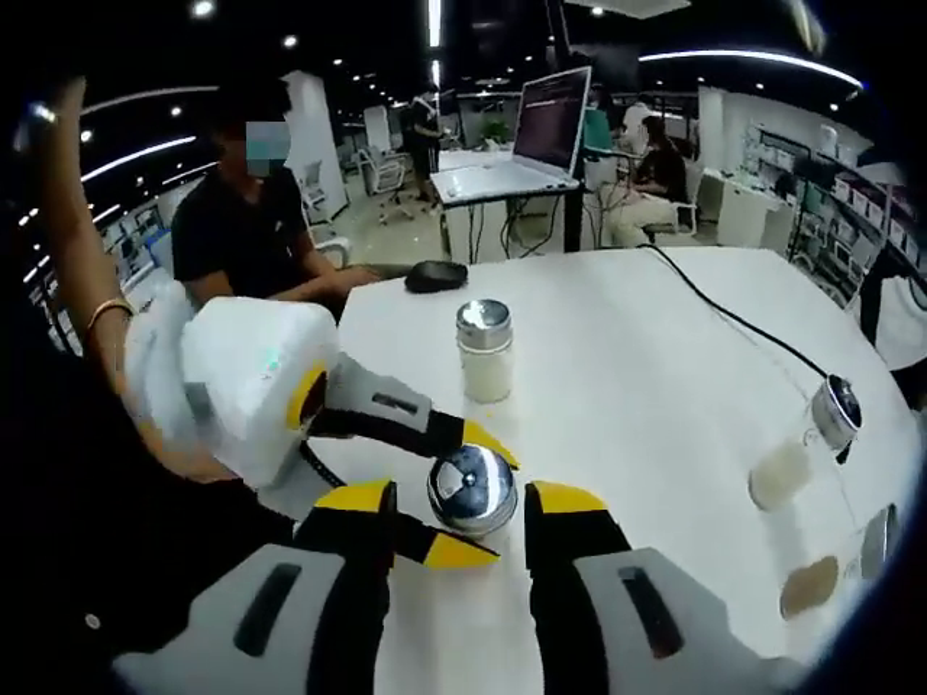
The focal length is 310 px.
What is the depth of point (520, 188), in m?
0.494
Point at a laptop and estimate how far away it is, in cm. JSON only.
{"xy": [539, 167], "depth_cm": 58.5}
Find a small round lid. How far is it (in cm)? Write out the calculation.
Location: (484, 319)
Endpoints: (458, 327), (510, 322)
Span in pixels = √((510 - 458)² + (327 - 322)²) = 52 px
Actual span ≈ 4.1 cm
Depth = focal length × actual span / span in pixels = 310 × 4.1 / 52 = 24.4 cm
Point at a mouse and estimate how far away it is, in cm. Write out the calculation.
Location: (429, 275)
Endpoints: (407, 277), (467, 277)
Span in pixels = 467 - 407 = 60 px
Actual span ≈ 9.3 cm
Depth = focal length × actual span / span in pixels = 310 × 9.3 / 60 = 48.0 cm
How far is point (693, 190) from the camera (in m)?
1.458
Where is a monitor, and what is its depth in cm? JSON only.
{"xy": [552, 109], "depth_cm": 48.5}
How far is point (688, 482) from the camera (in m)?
0.185
